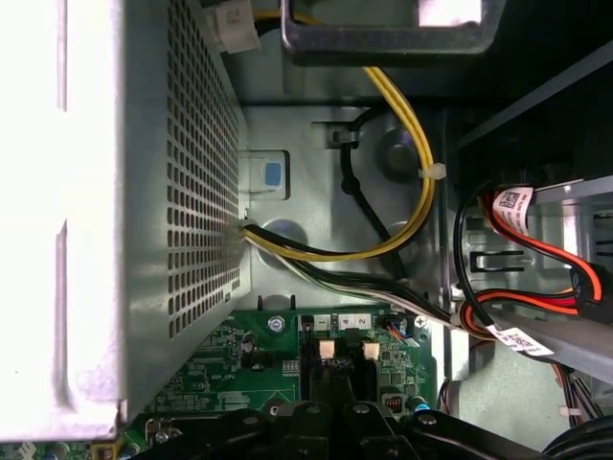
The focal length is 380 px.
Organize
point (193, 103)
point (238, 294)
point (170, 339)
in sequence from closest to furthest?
1. point (170, 339)
2. point (193, 103)
3. point (238, 294)

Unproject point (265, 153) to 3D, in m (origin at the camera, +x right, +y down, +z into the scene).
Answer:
(-0.021, -0.044, 0.204)

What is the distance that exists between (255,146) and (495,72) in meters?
0.12

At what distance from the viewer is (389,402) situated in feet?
0.60

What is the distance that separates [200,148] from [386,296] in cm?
12.4

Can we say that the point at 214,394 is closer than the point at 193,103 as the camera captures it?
No

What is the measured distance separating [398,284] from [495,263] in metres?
0.06

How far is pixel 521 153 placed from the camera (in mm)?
143

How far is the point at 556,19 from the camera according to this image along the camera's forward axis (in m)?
0.12

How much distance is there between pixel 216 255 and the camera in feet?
0.37

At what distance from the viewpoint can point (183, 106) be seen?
0.08 meters

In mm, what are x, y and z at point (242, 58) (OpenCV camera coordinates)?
(-24, -69, 147)

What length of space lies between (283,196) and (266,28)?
0.317ft

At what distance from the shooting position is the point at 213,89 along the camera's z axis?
0.11m

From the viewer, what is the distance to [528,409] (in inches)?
8.25

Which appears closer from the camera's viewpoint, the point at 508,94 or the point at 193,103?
the point at 193,103

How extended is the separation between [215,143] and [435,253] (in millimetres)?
138

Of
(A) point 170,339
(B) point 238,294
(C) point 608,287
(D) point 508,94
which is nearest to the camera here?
(A) point 170,339

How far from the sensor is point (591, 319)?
120mm

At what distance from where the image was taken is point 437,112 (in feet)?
0.66

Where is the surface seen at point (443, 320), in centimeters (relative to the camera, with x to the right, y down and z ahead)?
(6.7, 4.1, 18.2)

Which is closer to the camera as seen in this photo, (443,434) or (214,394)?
(443,434)

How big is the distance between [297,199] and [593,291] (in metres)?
0.13
